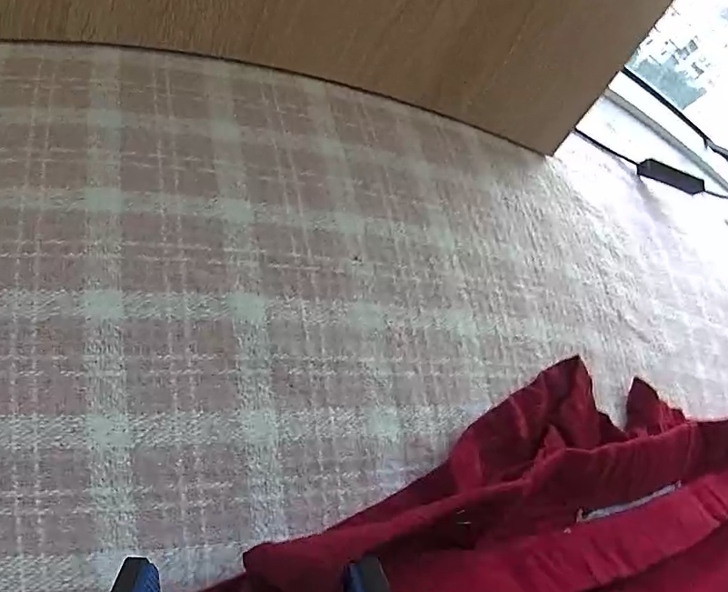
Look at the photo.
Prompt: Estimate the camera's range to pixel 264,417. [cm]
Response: Close to 17.0 cm.

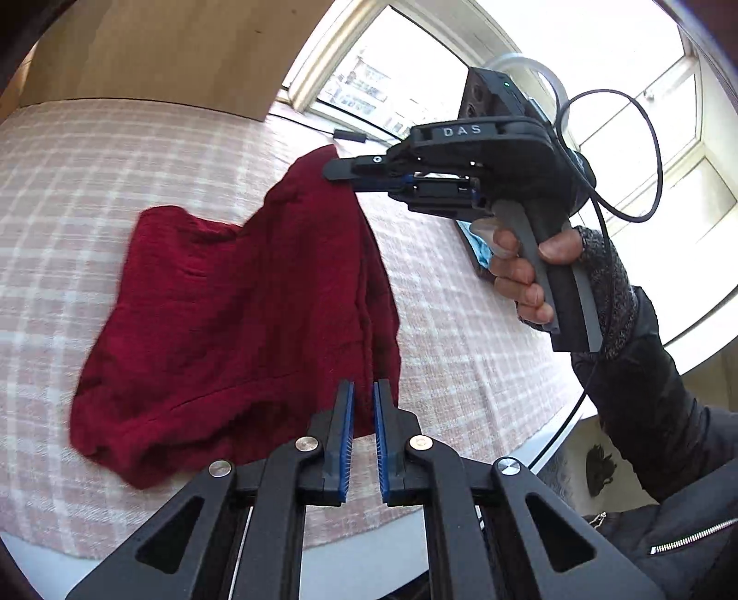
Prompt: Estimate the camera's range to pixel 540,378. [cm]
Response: Close to 50.4 cm.

